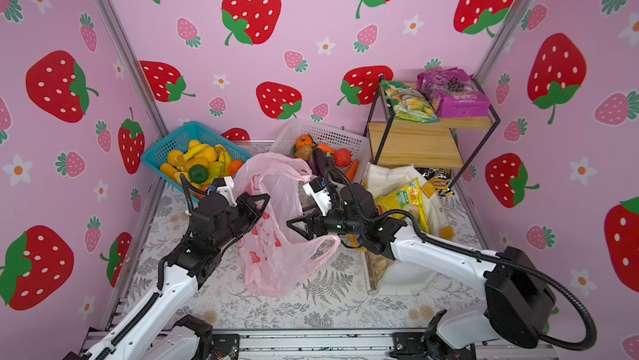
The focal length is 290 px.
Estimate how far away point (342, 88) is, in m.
1.09
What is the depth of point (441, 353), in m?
0.66
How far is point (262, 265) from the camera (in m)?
0.86
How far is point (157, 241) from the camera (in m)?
0.95
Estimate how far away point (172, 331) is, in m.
0.63
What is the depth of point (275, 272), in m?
0.78
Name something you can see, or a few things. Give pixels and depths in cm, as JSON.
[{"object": "purple snack bag", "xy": [453, 92], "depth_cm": 80.2}, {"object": "small orange pumpkin", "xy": [303, 140], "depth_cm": 118.6}, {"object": "red bell pepper", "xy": [342, 157], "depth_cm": 110.9}, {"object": "green lime", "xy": [198, 174], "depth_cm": 101.1}, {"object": "green yellow snack bag", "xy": [408, 104], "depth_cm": 79.9}]
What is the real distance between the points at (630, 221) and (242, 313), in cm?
90.2
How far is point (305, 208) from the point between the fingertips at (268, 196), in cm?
10.4
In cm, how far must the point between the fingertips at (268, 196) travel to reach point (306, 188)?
11.4
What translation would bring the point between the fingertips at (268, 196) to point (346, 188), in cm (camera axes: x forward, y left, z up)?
-10.5, -18.8, 2.5
